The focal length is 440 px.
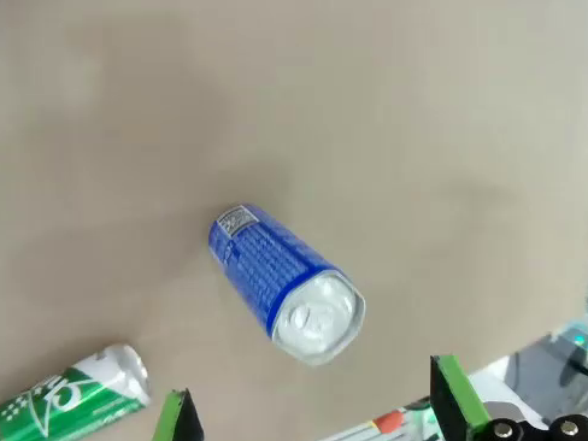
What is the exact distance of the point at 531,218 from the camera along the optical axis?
20.82 inches

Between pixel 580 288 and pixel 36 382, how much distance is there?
84.2cm

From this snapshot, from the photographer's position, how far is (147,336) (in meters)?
0.31

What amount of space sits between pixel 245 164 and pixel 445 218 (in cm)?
23.1

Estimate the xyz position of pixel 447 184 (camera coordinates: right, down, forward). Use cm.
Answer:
(15.6, -3.7, 42.6)

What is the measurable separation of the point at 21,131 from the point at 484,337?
58.3cm

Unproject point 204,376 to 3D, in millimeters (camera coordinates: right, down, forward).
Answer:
(-76, 131, 348)

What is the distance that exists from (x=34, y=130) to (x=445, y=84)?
13.73 inches

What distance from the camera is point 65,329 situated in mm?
278

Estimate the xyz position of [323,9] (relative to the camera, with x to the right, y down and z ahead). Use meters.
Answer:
(0.023, -0.162, 0.309)

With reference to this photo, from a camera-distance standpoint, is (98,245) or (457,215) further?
(457,215)

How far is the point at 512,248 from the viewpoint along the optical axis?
523mm

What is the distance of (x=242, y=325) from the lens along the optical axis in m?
0.35

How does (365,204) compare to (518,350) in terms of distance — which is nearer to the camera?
(365,204)

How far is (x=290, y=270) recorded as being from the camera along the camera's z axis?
0.23 metres

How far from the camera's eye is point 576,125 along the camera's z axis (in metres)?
0.54

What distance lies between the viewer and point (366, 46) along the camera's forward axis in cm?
33.7

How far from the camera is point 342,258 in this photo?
1.261 ft

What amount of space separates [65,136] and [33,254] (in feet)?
0.27

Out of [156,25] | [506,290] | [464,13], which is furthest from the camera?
[506,290]

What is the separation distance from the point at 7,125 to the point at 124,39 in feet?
0.30

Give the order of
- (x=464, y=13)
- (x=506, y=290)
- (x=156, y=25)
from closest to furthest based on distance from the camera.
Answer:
(x=156, y=25) → (x=464, y=13) → (x=506, y=290)

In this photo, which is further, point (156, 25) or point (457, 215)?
point (457, 215)
